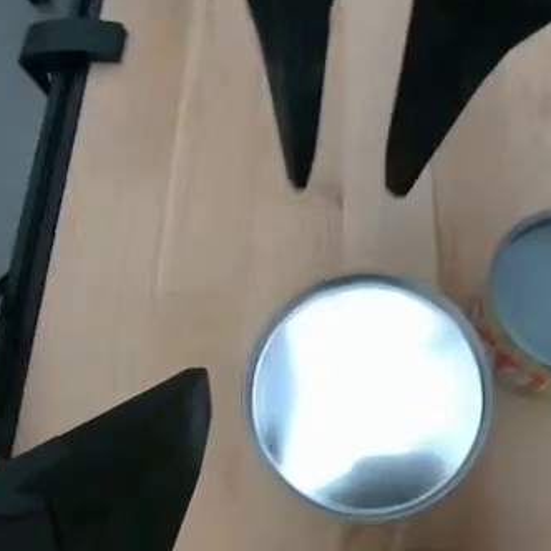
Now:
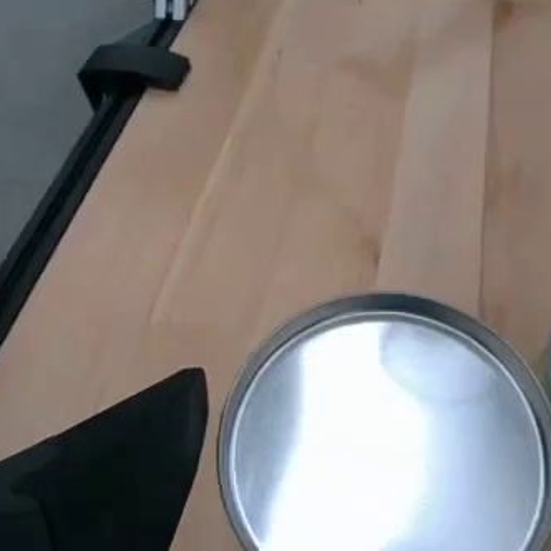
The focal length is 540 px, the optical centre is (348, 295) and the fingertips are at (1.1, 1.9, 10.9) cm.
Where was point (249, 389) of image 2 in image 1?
[259, 361]
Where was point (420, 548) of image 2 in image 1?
[402, 450]
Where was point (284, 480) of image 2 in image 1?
[293, 424]
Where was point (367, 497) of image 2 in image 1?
[361, 427]
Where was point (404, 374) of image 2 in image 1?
[373, 335]
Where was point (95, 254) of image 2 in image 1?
[90, 242]
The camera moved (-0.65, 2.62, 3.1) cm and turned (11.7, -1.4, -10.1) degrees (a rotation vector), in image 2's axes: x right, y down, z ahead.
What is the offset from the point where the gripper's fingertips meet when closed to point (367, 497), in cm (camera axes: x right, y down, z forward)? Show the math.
In image 1: (361, 427)
Lens distortion: small
Corrected for the turn = (361, 427) rotated by (-11.7, 1.4, 10.1) degrees = (340, 553)
Shift in y = 553 − 497 = 56 px
Pixels from centre = 553 − 295 = 258 px
Depth = (focal length × move down − pixels from centre × move ahead) ÷ shift = (540 × 2.62 − 258 × 3.1) ÷ 56 = (1414.8 − 799.8) ÷ 56 = 615 ÷ 56 = 11.0 cm
Right of the camera = (x − centre x) × depth ÷ focal length = (367 − 348) × 11.0 ÷ 540 = 0.4 cm
Down from the camera = (y − centre y) × depth ÷ focal length = (497 − 295) × 11.0 ÷ 540 = 4.1 cm
From the fingertips = (right, down, depth) − fingertips = (0.4, 4.1, 11.0) − (1.1, 1.9, 10.9) = (-0.7, 2.2, 0.1) cm
Would the fingertips close on that exact spot? no
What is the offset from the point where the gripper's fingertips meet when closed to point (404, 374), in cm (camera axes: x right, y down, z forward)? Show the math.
In image 1: (373, 335)
Lens distortion: small
Corrected for the turn = (373, 335) rotated by (-11.7, 1.4, 10.1) degrees = (370, 454)
Shift in y = 454 − 374 = 80 px
Pixels from centre = 454 − 295 = 159 px
Depth = (focal length × move down − pixels from centre × move ahead) ÷ shift = (540 × 2.62 − 159 × 3.1) ÷ 80 = (1414.8 − 492.9) ÷ 80 = 921.9 ÷ 80 = 11.5 cm
Right of the camera = (x − centre x) × depth ÷ focal length = (404 − 348) × 11.5 ÷ 540 = 1.2 cm
Down from the camera = (y − centre y) × depth ÷ focal length = (374 − 295) × 11.5 ÷ 540 = 1.7 cm
From the fingertips = (right, down, depth) − fingertips = (1.2, 1.7, 11.5) − (1.1, 1.9, 10.9) = (0.1, -0.2, 0.6) cm
Would the fingertips close on that exact spot? maybe
